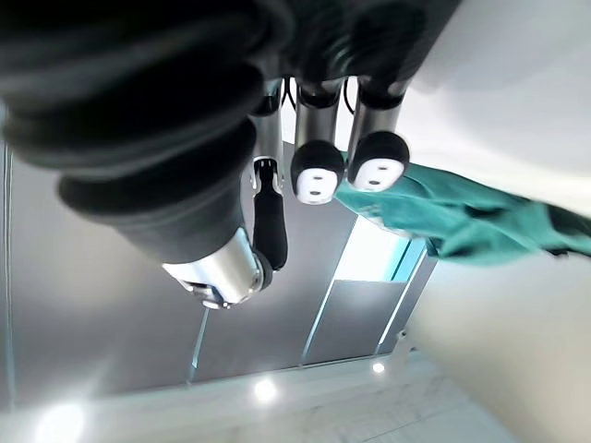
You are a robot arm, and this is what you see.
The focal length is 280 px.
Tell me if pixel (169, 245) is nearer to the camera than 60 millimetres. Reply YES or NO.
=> NO
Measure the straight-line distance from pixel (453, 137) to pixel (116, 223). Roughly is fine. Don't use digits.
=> two hundred forty-two millimetres
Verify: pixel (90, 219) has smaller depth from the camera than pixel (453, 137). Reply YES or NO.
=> YES
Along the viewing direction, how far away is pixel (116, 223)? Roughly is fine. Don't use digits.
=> sixty-two millimetres
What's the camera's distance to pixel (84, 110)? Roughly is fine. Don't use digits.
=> forty-six millimetres
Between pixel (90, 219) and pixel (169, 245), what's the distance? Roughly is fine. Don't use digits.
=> twenty millimetres
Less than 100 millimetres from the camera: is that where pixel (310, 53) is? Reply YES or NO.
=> YES
